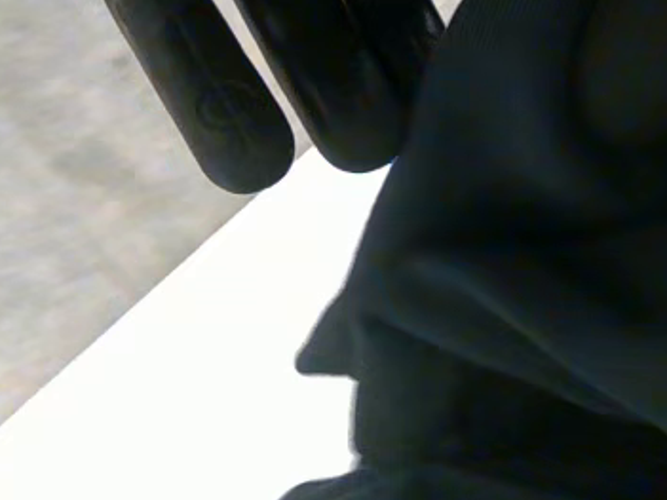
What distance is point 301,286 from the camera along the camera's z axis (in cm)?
48.4

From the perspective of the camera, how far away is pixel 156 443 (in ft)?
1.427

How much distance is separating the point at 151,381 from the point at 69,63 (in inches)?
9.91

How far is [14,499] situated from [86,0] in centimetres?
35.0

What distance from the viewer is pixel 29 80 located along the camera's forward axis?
0.569m

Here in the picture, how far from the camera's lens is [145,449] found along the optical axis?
43.7 cm

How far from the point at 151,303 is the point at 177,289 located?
25 mm

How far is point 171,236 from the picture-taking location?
624mm

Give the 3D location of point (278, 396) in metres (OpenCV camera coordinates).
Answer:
(-0.028, 0.076, 0.410)

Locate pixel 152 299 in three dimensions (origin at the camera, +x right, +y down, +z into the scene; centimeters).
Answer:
(-13.6, 3.6, 60.1)

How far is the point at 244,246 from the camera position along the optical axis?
58.3 cm

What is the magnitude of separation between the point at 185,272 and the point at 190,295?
43 mm

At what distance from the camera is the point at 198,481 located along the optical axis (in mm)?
390

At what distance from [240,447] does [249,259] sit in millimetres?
188

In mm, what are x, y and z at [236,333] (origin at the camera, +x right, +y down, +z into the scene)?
(-59, 51, 484)

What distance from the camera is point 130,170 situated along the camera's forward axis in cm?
60.6

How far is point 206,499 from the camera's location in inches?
14.88

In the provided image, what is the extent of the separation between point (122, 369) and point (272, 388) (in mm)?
155
